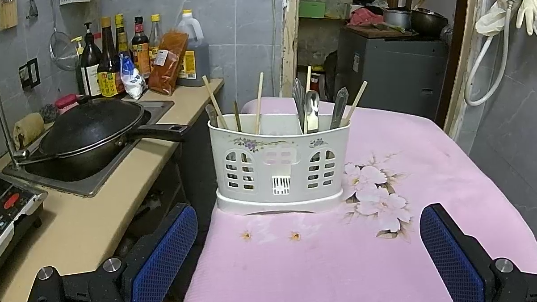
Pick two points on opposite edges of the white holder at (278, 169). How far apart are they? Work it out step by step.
Physical span ≈ 17.5 cm
Opposite edges: (214, 164), (344, 164)
Span in the image = 344 − 214 = 130 px
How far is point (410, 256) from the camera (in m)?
0.305
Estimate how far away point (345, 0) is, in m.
2.038
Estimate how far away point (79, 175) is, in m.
0.403
